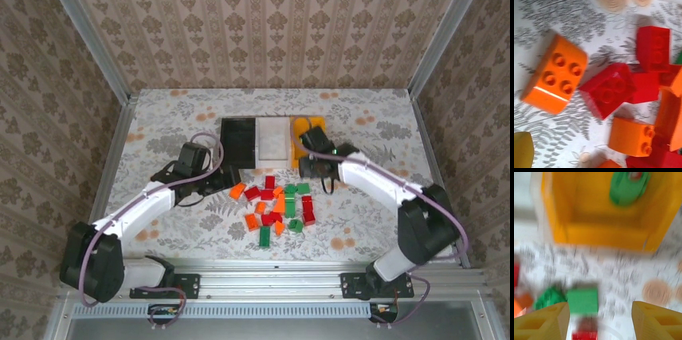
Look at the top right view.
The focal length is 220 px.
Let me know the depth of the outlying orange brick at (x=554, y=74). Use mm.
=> The outlying orange brick at (x=554, y=74) sits about 168 mm away.
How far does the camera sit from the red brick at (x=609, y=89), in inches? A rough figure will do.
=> 8 in.
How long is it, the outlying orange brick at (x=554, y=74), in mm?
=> Roughly 59 mm at its longest.
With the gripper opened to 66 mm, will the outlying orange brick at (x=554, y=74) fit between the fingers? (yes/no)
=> Yes.
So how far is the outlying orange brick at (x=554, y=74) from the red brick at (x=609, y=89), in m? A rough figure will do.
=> Roughly 0.05 m in a straight line.
